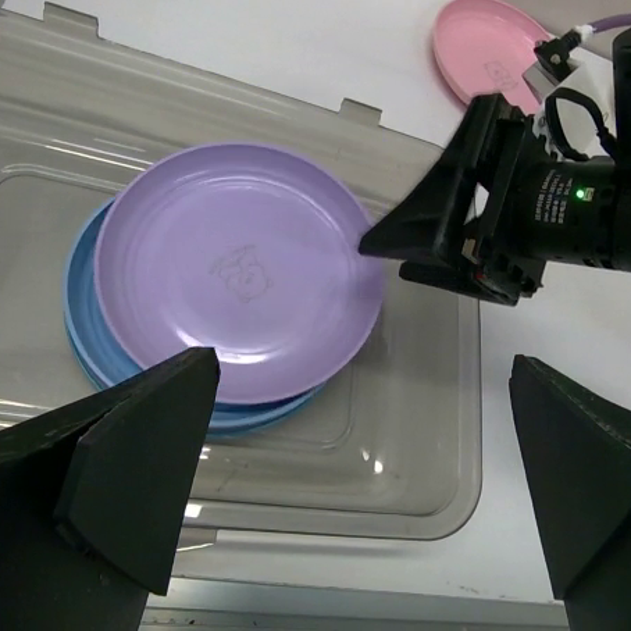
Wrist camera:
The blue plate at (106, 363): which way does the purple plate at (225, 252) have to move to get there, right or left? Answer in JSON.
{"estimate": "left"}
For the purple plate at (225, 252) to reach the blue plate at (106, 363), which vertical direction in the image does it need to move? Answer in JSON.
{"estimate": "down"}
